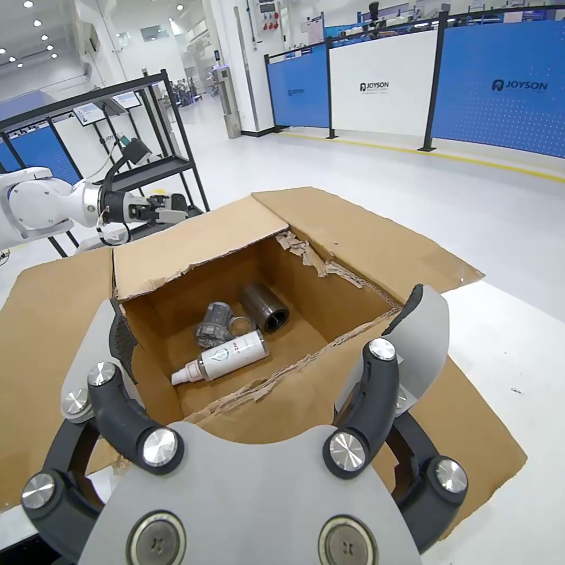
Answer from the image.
For my lab report, what is the width of the dark metal cylinder, in millimetres? Just the number. 51
please estimate depth for the white spray bottle
I need it in millimetres. Just the number. 339
How long is the dark metal cylinder in actual size, in millimetres? Just the number. 87
